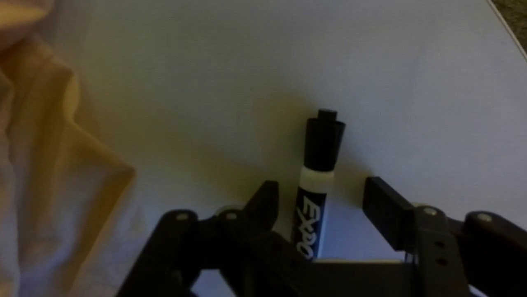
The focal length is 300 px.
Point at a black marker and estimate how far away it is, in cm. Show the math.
Position in the image: (323, 144)
Opposite edges: (299, 180), (331, 187)
Apparent size = sqrt((331 - 299)^2 + (187 - 180)^2) = 33 px
Actual size: about 1.6 cm
Distance from the camera = focal length * actual size / apparent size = 300 * 1.6 / 33 = 14.5 cm
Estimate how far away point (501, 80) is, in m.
0.155
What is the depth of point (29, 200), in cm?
14.2
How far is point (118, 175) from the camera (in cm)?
14.6
